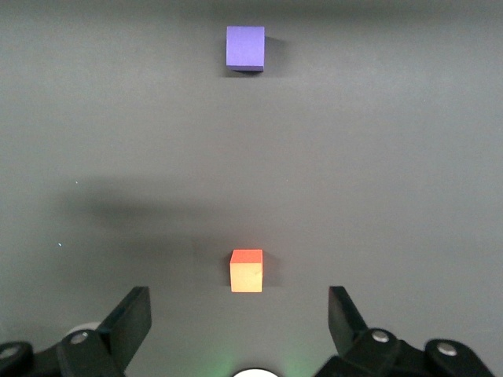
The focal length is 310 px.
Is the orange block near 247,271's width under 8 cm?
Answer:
yes
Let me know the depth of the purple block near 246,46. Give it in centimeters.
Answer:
49.0 cm
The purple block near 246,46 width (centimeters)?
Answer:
6.4 cm
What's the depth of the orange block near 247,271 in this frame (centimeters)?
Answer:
57.7 cm
